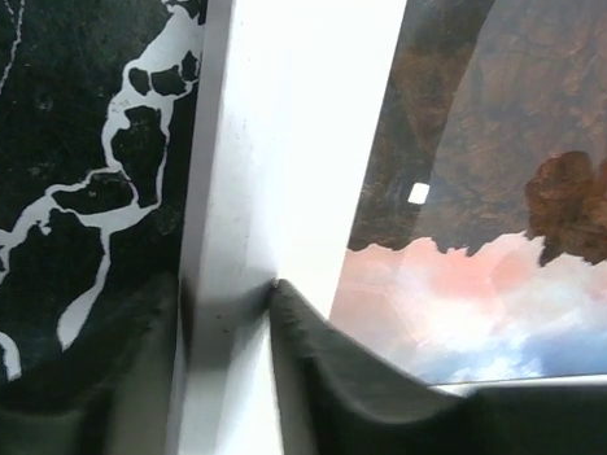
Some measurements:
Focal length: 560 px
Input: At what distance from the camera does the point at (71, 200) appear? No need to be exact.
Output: Its depth is about 13 cm.
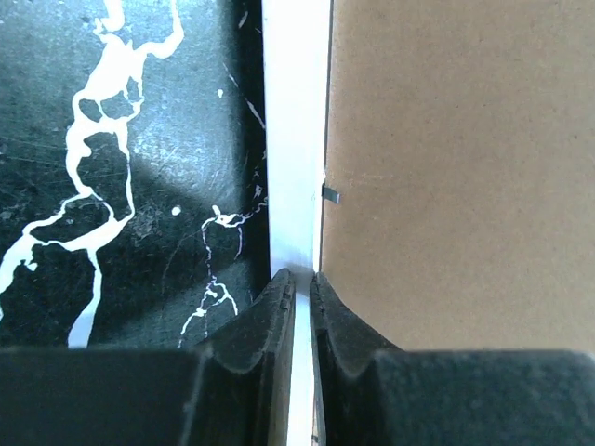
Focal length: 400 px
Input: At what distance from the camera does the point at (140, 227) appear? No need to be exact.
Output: Its depth is about 12 cm.
